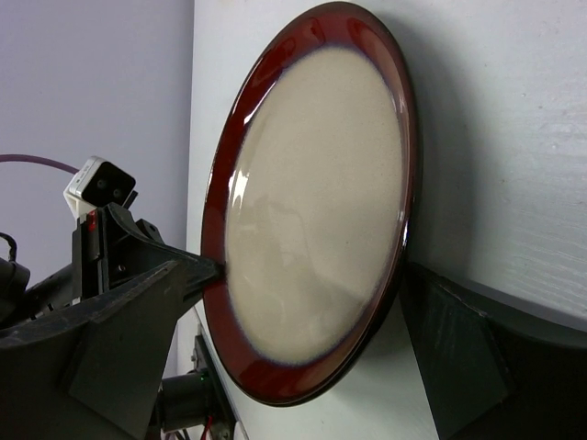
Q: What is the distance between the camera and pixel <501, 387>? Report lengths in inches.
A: It's about 3.0 inches away.
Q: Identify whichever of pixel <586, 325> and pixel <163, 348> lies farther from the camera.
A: The more distant is pixel <163, 348>.
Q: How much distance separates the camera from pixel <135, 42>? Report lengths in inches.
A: Estimated at 22.9 inches.
